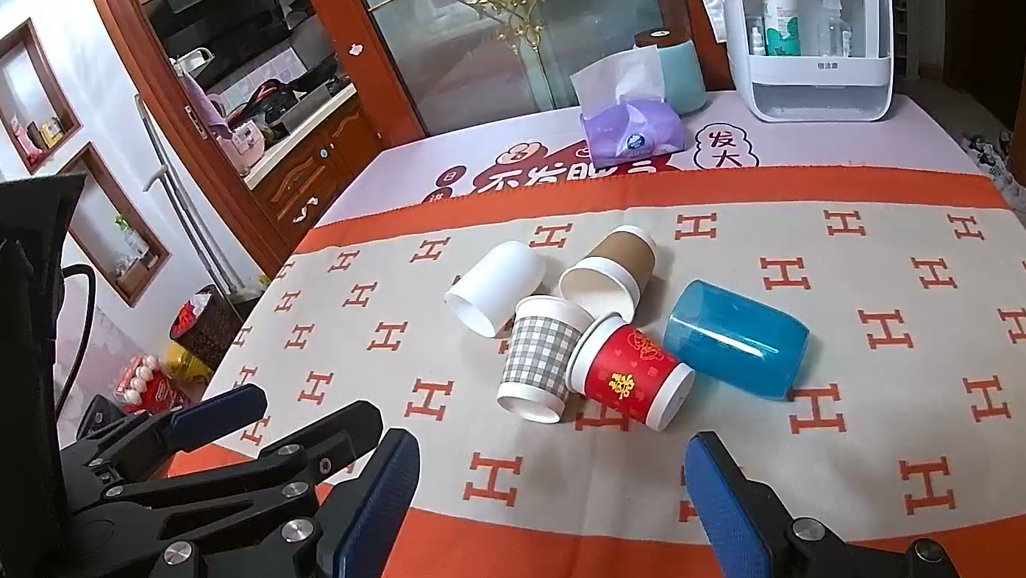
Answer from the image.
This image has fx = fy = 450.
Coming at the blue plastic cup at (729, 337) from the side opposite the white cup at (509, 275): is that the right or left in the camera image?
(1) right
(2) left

1

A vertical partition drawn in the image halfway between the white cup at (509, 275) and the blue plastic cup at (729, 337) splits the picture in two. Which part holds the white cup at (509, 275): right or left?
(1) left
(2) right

1

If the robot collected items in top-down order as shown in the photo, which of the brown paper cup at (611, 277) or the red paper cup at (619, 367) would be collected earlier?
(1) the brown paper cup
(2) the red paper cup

1

